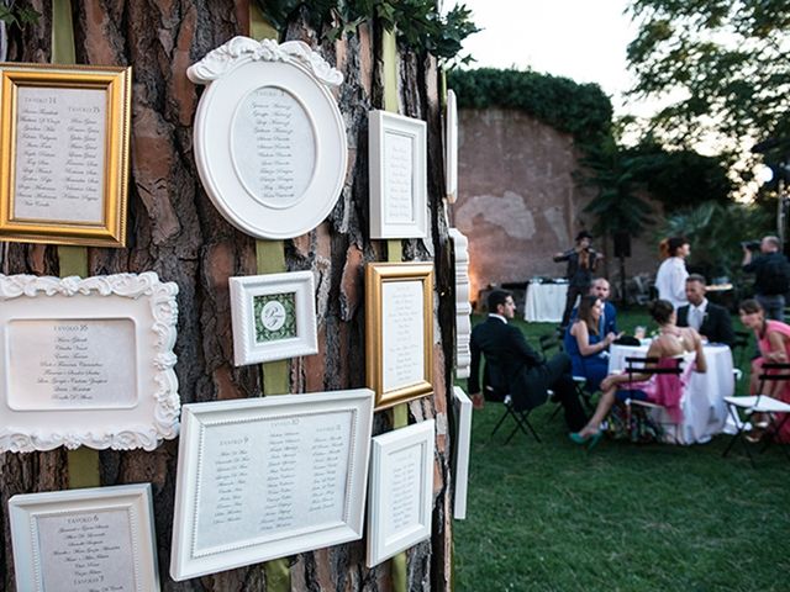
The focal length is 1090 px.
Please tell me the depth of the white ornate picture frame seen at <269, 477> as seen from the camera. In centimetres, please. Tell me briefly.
I'd say 154 cm.
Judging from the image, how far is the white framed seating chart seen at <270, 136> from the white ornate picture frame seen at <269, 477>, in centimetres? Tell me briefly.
It's about 48 cm.
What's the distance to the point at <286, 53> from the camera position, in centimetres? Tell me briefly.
About 152 cm.
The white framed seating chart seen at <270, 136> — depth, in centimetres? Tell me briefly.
Maybe 152 cm.
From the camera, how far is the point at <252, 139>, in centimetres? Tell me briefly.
It's about 151 cm away.
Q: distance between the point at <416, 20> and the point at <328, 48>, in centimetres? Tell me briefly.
Approximately 15 cm.
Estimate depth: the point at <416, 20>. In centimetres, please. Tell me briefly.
The depth is 161 cm.
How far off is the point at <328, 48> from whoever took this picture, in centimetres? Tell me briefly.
Roughly 156 cm.
